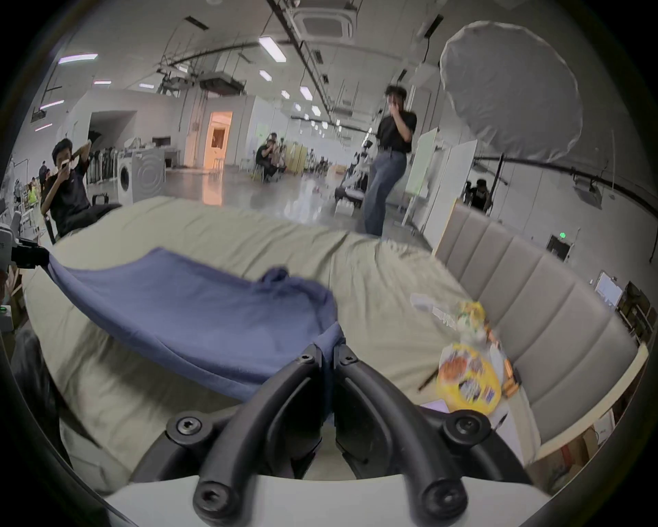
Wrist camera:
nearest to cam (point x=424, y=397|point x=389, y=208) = point x=424, y=397
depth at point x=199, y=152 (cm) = 550
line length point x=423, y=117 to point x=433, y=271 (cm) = 607
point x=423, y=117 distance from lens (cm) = 430
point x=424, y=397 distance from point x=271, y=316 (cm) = 37
